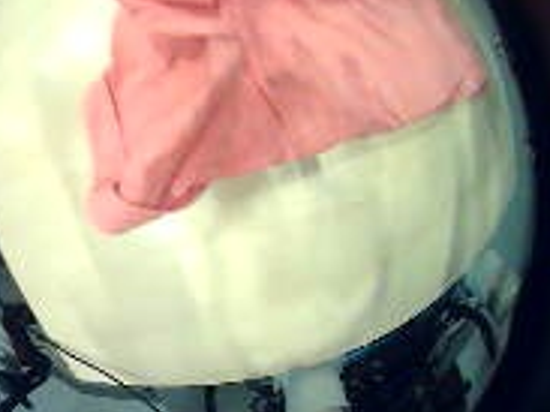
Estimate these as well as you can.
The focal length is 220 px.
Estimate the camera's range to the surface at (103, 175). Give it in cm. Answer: 16.4 centimetres
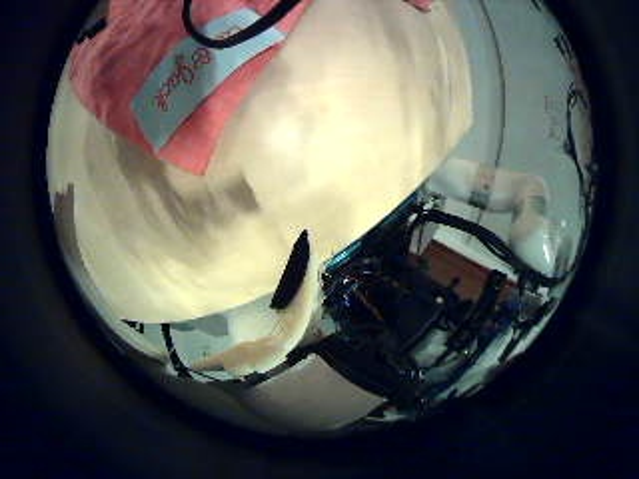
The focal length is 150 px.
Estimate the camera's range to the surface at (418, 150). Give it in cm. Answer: 19.6 centimetres
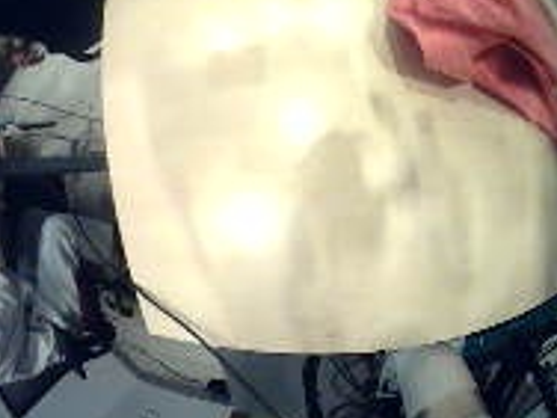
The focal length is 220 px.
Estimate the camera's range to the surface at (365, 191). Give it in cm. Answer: 21.5 centimetres
